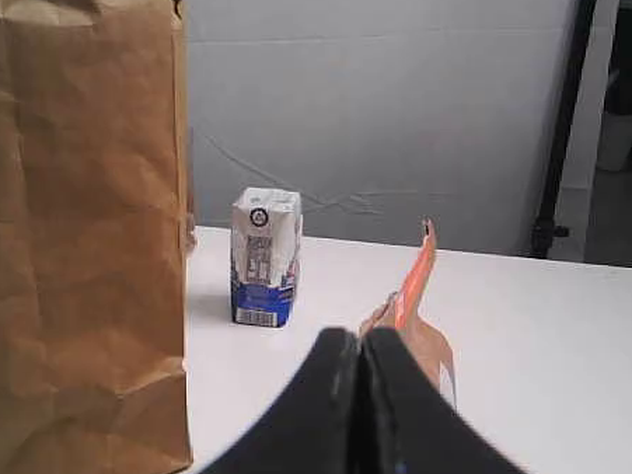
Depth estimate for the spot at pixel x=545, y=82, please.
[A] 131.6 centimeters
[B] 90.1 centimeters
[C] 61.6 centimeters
[B] 90.1 centimeters
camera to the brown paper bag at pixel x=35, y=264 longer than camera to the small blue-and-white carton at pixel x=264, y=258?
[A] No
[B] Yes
[A] No
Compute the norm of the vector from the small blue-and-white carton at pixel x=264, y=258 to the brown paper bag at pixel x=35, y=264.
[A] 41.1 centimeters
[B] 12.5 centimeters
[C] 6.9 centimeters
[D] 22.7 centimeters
[D] 22.7 centimeters
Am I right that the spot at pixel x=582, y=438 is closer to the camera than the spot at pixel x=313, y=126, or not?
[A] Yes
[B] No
[A] Yes
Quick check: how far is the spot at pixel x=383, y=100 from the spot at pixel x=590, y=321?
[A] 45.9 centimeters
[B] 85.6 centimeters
[A] 45.9 centimeters
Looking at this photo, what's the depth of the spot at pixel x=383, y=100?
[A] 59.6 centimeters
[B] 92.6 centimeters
[B] 92.6 centimeters
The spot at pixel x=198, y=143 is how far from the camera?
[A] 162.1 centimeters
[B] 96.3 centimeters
[B] 96.3 centimeters
